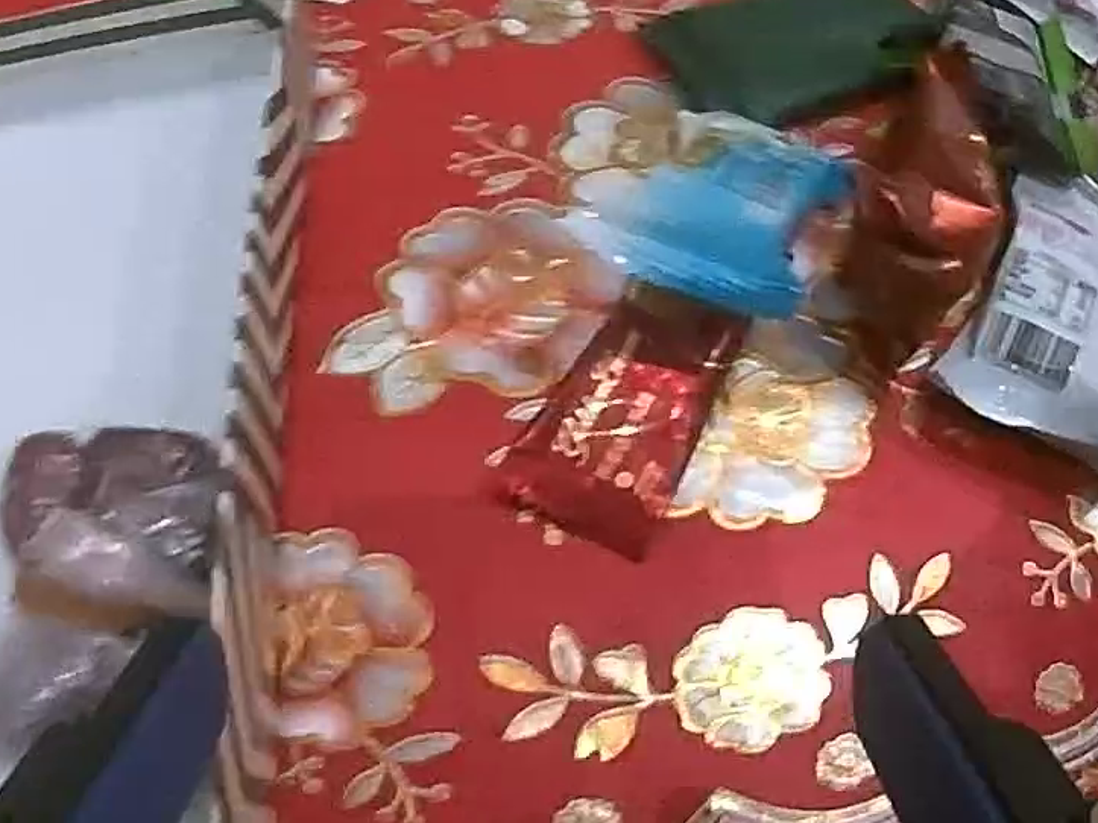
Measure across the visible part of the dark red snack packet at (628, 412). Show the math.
Physical size ≈ 3.1 cm
Endpoints: (561, 381), (696, 443)
Apparent size = √((696 - 561)² + (443 - 381)²) = 149 px
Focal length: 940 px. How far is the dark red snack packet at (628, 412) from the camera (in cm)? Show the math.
Depth = focal length × physical size / apparent size = 940 × 3.1 / 149 = 19.6 cm
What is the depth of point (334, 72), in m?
0.255
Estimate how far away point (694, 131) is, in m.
0.226
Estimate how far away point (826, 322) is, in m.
0.212
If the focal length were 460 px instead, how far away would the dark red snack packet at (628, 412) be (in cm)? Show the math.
Depth = focal length × physical size / apparent size = 460 × 3.1 / 149 = 9.6 cm
